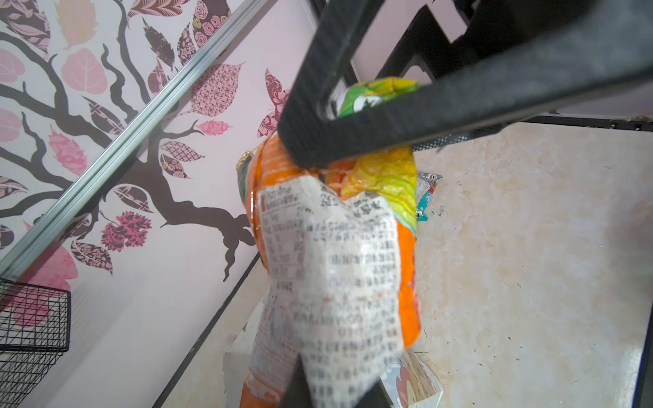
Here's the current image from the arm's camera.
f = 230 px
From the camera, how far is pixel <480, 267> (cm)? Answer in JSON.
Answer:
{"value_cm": 42.0}
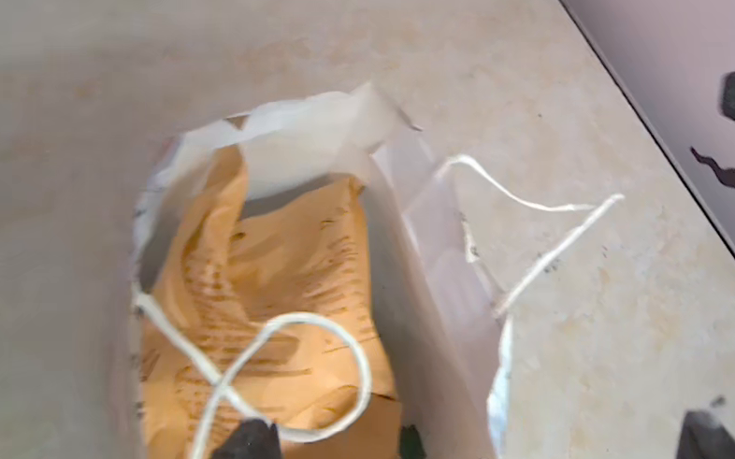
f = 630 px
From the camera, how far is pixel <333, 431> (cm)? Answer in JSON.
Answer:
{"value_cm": 31.9}
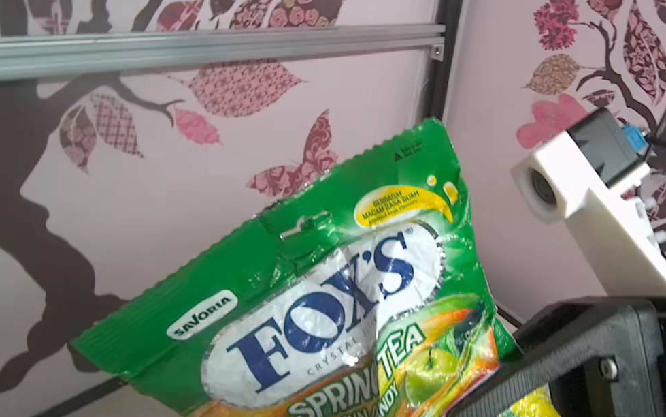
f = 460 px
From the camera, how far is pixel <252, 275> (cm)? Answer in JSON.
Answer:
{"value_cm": 16.4}
